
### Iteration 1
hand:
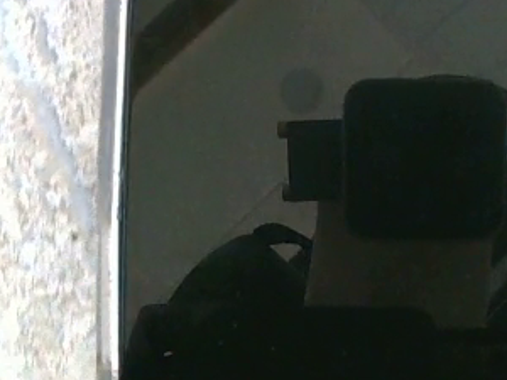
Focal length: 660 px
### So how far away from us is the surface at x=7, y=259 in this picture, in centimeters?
13 cm

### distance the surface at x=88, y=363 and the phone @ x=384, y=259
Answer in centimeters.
7 cm

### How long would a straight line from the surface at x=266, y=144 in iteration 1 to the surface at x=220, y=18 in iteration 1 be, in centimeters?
2 cm


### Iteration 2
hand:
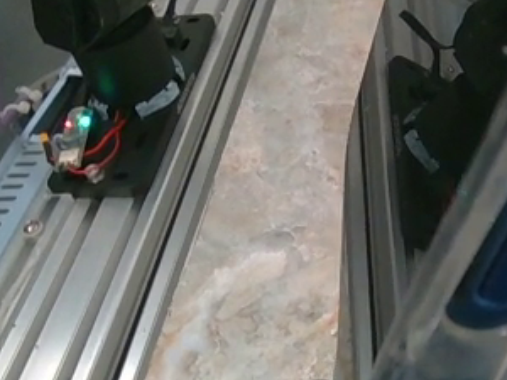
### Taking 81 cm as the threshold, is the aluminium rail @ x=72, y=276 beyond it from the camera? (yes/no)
no

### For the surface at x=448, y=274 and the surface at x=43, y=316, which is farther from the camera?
the surface at x=43, y=316

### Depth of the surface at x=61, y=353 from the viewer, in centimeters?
37 cm

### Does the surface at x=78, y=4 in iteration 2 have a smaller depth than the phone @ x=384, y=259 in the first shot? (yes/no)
no

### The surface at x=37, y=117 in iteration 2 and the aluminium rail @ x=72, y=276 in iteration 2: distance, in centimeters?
17 cm

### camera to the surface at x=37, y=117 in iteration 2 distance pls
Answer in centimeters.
53 cm

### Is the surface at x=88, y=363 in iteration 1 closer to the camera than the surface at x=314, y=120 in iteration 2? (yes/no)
yes

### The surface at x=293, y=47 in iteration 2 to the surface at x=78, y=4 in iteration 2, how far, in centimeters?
17 cm

